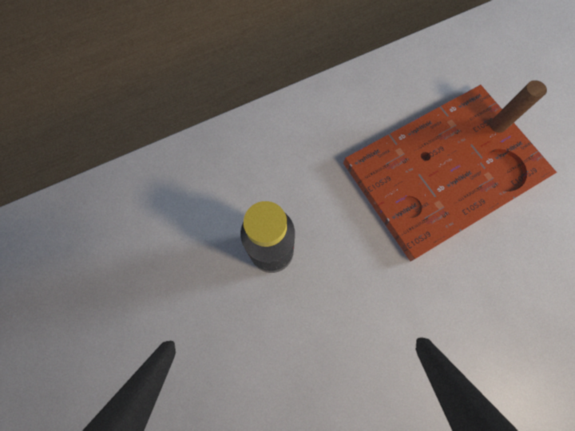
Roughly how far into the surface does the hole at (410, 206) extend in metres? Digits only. 0.003
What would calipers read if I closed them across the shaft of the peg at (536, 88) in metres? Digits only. 0.018
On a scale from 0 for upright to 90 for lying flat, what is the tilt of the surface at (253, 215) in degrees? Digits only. 90
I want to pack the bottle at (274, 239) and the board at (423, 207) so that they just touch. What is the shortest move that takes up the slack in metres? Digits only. 0.089
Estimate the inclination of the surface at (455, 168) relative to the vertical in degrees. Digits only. 90
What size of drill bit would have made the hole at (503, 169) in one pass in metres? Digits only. 0.046
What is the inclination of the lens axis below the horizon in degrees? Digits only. 73
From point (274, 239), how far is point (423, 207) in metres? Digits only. 0.176
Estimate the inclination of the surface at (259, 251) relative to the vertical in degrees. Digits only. 22
